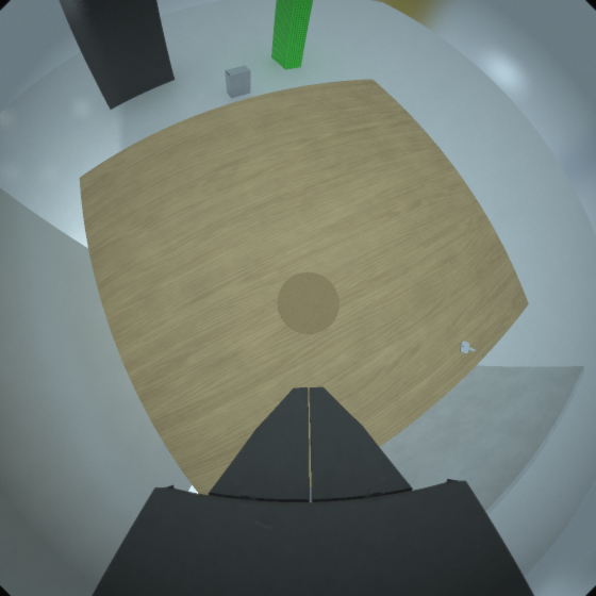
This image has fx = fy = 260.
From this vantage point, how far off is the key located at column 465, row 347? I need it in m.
Roughly 0.445 meters.
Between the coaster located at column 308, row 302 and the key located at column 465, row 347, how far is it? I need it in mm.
That's roughly 342 millimeters.
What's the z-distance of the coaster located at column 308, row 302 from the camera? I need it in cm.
It's 42.1 centimeters away.
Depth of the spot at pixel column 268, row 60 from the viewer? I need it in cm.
The camera is 145.9 centimeters from the spot at pixel column 268, row 60.
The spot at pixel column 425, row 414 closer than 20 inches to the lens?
no
